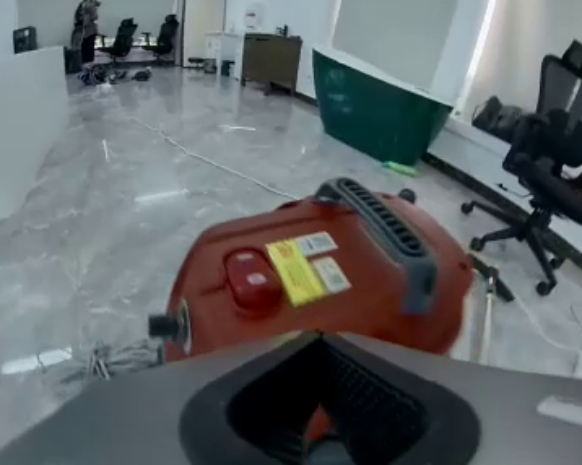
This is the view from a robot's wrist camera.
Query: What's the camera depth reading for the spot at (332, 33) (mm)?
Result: 2421
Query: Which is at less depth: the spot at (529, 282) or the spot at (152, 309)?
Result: spot at (152, 309)
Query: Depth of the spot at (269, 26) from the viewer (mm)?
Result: 3109
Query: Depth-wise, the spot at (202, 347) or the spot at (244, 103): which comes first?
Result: spot at (202, 347)
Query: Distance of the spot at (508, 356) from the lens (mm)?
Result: 564
